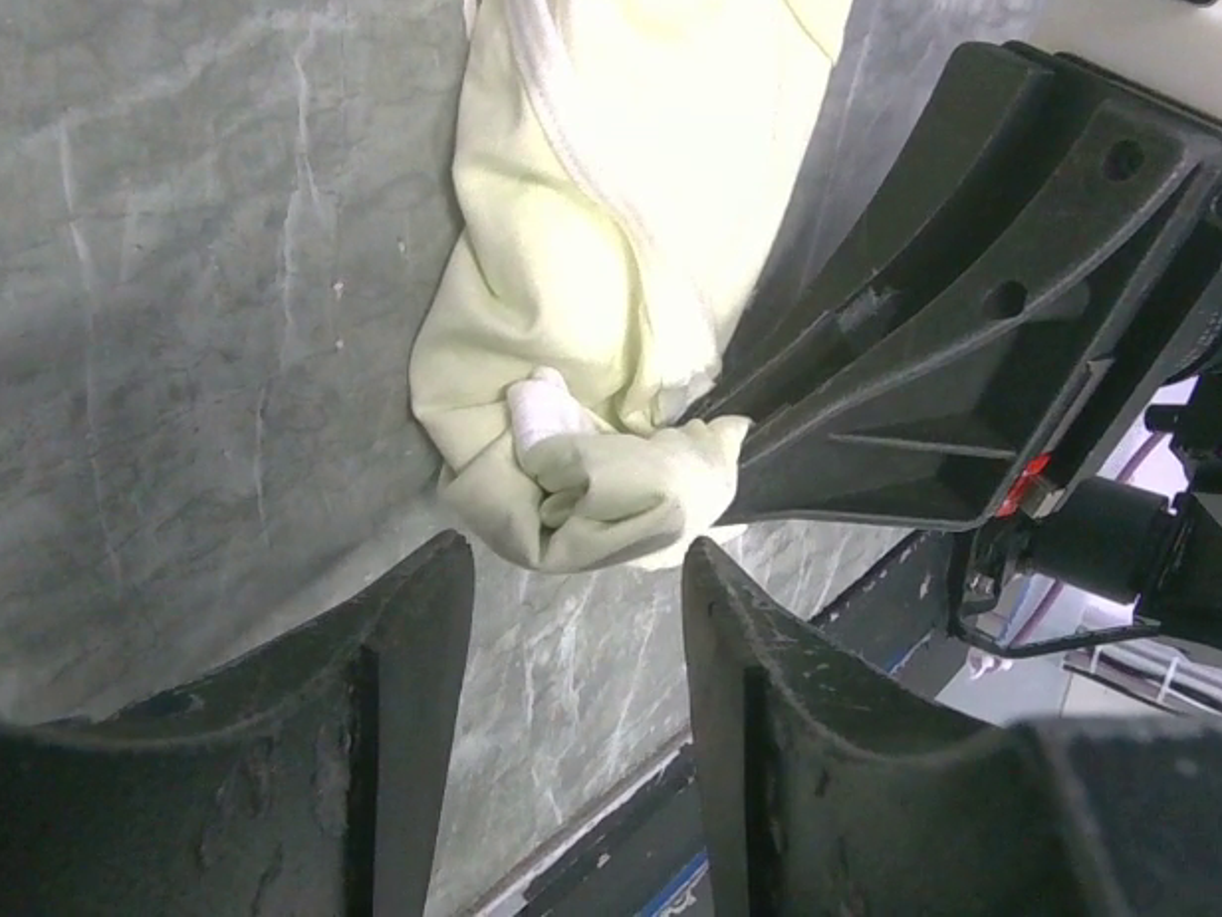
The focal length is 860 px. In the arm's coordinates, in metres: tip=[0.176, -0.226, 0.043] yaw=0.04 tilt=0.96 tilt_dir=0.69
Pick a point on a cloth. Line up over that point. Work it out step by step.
Cloth: at (649, 68)
Spot straight below the gripper: (510, 518)
Gap right in the image ≈ 0.042 m
Gap up in the image ≈ 0.078 m
Image right, in the arm's axes = (cos(yaw), sin(yaw)) = (cos(0.04), sin(0.04)) = (0.999, 0.040)
Image up, in the arm's axes = (-sin(yaw), cos(yaw)) = (-0.040, 0.999)
Move = gap right * image right + gap up * image up = 0.042 * (0.999, 0.040) + 0.078 * (-0.040, 0.999) = (0.039, 0.080) m
New position = tip + move = (0.176, -0.226) + (0.039, 0.080) = (0.215, -0.146) m
Distance to move = sqrt(0.039^2 + 0.080^2) = 0.089 m
Lined up before the move (within 0.02 m)? 0.089 >= 0.02, so no
